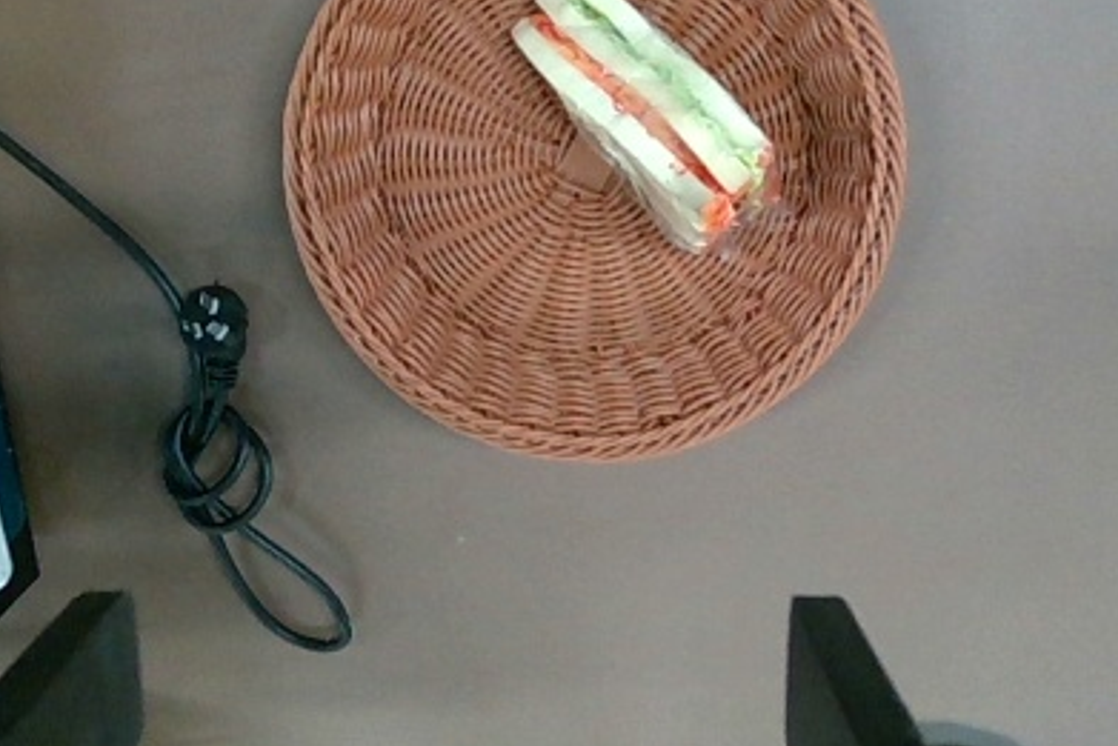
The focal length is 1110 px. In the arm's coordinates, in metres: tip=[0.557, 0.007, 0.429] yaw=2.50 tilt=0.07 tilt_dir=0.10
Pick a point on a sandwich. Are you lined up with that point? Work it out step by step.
Sandwich: pixel (644, 110)
Where the gripper would land: (568, 187)
Error right in the image ≈ 0.035 m
Error up in the image ≈ 0.046 m
Image right, in the arm's axes = (cos(yaw), sin(yaw)) = (cos(2.50), sin(2.50)) = (-0.801, 0.598)
Image up, in the arm's axes = (-sin(yaw), cos(yaw)) = (-0.598, -0.801)
Move = error right * image right + error up * image up = 0.035 * (-0.801, 0.598) + 0.046 * (-0.598, -0.801) = (-0.056, -0.016) m
Goal = tip + move = (0.557, 0.007) + (-0.056, -0.016) = (0.501, -0.009) m
Distance to move = sqrt((-0.056)^2 + (-0.016)^2) = 0.058 m
Lined up (within 0.02 m)? 0.058 >= 0.02, so no
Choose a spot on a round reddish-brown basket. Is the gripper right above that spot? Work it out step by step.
Round reddish-brown basket: pixel (461, 247)
Where the gripper would land: (568, 187)
Error right in the image ≈ -0.055 m
Error up in the image ≈ -0.031 m
Image right, in the arm's axes = (cos(yaw), sin(yaw)) = (cos(2.50), sin(2.50)) = (-0.801, 0.598)
Image up, in the arm's axes = (-sin(yaw), cos(yaw)) = (-0.598, -0.801)
Move = error right * image right + error up * image up = -0.055 * (-0.801, 0.598) + (-0.031) * (-0.598, -0.801) = (0.063, -0.008) m
Goal = tip + move = (0.557, 0.007) + (0.063, -0.008) = (0.620, -0.001) m
Distance to move = sqrt(0.063^2 + (-0.008)^2) = 0.064 m
Lined up (within 0.02 m)? 0.064 >= 0.02, so no
